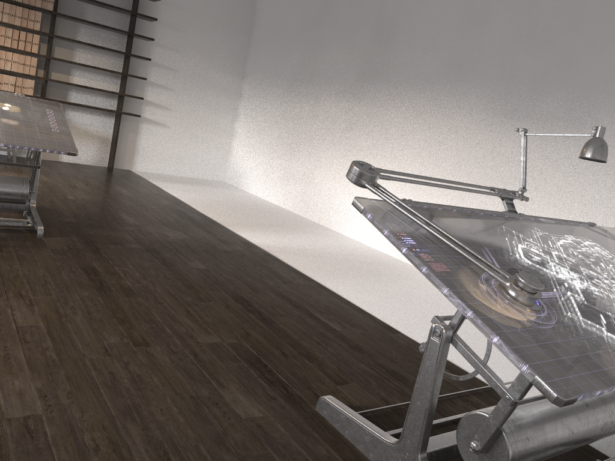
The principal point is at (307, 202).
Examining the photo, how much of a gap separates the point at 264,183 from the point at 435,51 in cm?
329

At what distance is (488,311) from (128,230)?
3.53 metres

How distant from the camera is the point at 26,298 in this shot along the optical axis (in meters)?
2.67

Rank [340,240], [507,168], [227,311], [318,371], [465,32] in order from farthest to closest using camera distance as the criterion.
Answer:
1. [340,240]
2. [465,32]
3. [507,168]
4. [227,311]
5. [318,371]

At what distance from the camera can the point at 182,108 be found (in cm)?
806

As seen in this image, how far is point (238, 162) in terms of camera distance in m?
8.39

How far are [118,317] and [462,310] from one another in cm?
186

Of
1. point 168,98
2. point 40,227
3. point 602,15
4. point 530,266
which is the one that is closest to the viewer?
point 530,266

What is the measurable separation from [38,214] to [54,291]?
4.33 feet

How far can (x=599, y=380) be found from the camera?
1.38 meters

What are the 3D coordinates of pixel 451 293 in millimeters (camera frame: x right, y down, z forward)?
(405, 255, 1499)

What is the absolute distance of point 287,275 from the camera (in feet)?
13.2

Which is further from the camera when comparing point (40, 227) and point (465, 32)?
point (465, 32)

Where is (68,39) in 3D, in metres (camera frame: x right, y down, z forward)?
(-3.03, -2.06, 6.73)

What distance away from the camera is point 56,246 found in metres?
3.59

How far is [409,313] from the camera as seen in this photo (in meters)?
3.74

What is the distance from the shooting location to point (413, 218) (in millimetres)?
1845

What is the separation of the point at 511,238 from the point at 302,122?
514 centimetres

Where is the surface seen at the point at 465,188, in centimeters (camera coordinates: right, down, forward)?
(69, -6, 232)

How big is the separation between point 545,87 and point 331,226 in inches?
115

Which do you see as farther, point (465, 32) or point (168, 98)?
point (168, 98)

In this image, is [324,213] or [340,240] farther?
[324,213]

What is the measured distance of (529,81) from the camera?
4.44 m
